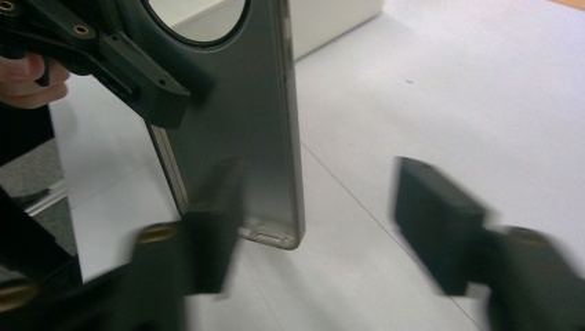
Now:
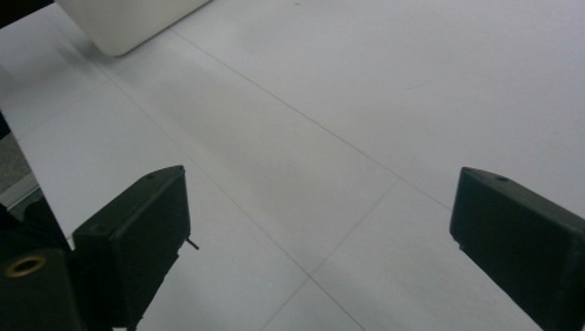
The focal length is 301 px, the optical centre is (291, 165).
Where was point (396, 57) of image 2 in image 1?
[559, 193]
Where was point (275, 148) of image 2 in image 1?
[379, 311]
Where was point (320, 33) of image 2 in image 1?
[442, 131]
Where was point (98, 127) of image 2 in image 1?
[157, 213]
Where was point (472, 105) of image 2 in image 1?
out of view
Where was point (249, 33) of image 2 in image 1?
[346, 113]
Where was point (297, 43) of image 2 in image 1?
[410, 140]
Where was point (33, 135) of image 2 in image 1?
[87, 206]
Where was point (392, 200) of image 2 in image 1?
out of view
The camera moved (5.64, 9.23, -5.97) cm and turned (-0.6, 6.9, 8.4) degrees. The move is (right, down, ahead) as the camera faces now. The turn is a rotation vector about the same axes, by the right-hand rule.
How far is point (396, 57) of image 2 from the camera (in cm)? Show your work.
Match in image 1: (559, 193)
Lens distortion: small
Without the rotation = (559, 193) rotated by (0.6, -6.9, -8.4) degrees = (501, 154)
Parallax in x = 501 − 396 = 105 px
Pixels from centre = 501 − 291 = 210 px
Depth = (focal length × move right − pixels from centre × move ahead) ÷ parallax = (301 × 5.64 − 210 × (-5.97)) ÷ 105 = (1697.64 − (-1253.7)) ÷ 105 = 2951.34 ÷ 105 = 28.1 cm
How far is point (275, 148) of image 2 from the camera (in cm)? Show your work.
Match in image 1: (379, 311)
Lens distortion: small
Without the rotation = (379, 311) rotated by (0.6, -6.9, -8.4) degrees = (360, 291)
Parallax in y = 291 − 148 = 143 px
Pixels from centre = 291 − 165 = 126 px
Depth = (focal length × move down − pixels from centre × move ahead) ÷ parallax = (301 × 9.23 − 126 × (-5.97)) ÷ 143 = (2778.23 − (-752.22)) ÷ 143 = 3530.45 ÷ 143 = 24.7 cm
